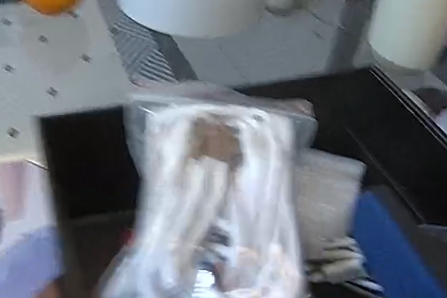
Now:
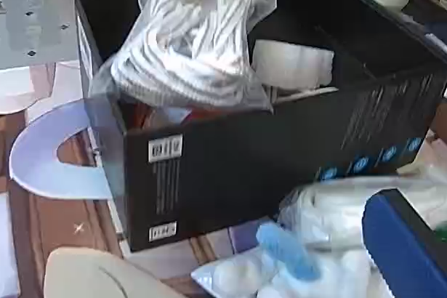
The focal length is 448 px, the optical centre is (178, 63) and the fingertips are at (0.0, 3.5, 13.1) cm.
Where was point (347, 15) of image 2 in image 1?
[379, 114]
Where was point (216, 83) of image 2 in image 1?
out of view
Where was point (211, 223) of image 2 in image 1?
out of view
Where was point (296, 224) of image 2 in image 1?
out of view
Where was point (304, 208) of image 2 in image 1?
out of view
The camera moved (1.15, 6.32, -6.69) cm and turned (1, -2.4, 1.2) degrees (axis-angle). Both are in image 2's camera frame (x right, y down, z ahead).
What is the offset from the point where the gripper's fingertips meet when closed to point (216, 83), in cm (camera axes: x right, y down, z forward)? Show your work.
Same point in image 1: out of view, so can't triangulate
Depth ≈ 16.5 cm
Right of the camera = (x − centre x) × depth / focal length = (216 − 178) × 16.5 / 448 = 1.4 cm
Down from the camera = (y − centre y) × depth / focal length = (83 − 63) × 16.5 / 448 = 0.7 cm
From the fingertips = (right, down, depth) − fingertips = (1.4, 0.7, 16.5) − (0.0, 3.5, 13.1) = (1.4, -2.8, 3.4) cm
If I closed now, would that point be between the fingertips? no
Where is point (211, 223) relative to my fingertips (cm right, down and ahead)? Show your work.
Same point in image 1: out of view, so can't triangulate
Depth ≈ 19.6 cm
Right of the camera ≈ 1.5 cm
Down from the camera ≈ 7.4 cm
From the fingertips = (right, down, depth) − fingertips = (1.5, 7.4, 19.6) − (0.0, 3.5, 13.1) = (1.5, 3.9, 6.5) cm
If I closed now, would that point be between the fingertips? no
